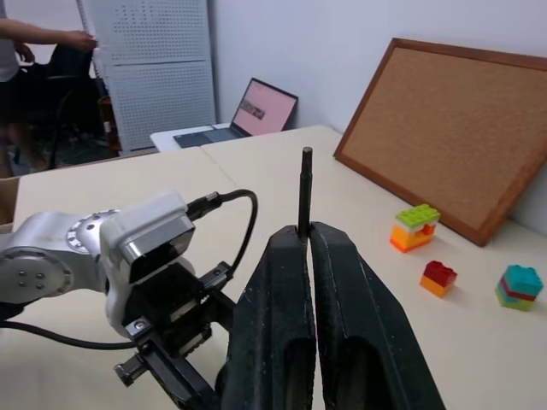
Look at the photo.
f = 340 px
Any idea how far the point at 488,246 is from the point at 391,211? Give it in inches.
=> The actual distance between the point at 488,246 and the point at 391,211 is close to 6.2 inches.
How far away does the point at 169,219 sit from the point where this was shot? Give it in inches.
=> The z-distance from the camera to the point at 169,219 is 7.6 inches.
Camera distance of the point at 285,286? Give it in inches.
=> In this image, the depth of the point at 285,286 is roughly 2.6 inches.
